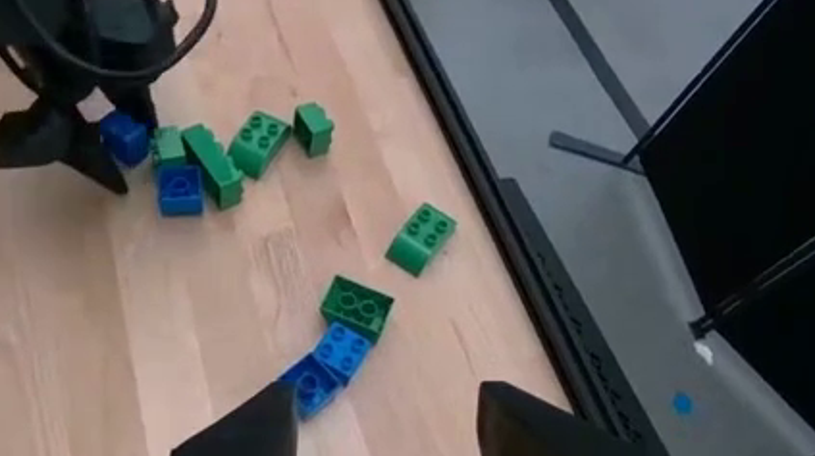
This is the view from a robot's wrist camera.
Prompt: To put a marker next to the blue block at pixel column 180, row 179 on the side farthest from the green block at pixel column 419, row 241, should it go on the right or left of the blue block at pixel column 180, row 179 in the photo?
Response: left

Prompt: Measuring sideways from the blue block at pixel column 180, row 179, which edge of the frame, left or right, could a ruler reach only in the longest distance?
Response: right

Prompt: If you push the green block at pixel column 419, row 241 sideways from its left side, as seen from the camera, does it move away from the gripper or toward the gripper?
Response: away from the gripper

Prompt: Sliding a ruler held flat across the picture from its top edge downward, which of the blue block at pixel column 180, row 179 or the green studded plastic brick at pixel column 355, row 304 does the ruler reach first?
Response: the blue block

